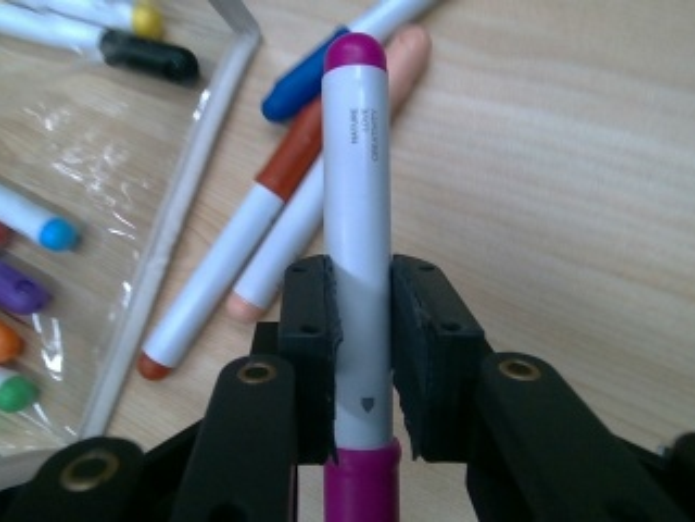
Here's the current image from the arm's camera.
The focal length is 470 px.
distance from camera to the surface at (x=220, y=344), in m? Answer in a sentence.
The range from the camera to the surface at (x=220, y=344) is 0.192 meters.
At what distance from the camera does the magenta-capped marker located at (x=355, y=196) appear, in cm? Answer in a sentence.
The distance between the lens and the magenta-capped marker located at (x=355, y=196) is 10.3 centimeters.
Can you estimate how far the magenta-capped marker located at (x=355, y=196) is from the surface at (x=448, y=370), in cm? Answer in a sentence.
The surface at (x=448, y=370) and the magenta-capped marker located at (x=355, y=196) sit about 4.4 centimeters from each other.
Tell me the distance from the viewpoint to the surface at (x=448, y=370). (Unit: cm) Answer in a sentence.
The surface at (x=448, y=370) appears at a camera distance of 7.6 centimeters.
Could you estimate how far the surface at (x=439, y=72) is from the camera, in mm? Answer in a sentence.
In this image, the depth of the surface at (x=439, y=72) is roughly 197 millimeters.
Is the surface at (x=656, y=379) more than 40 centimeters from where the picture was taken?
No
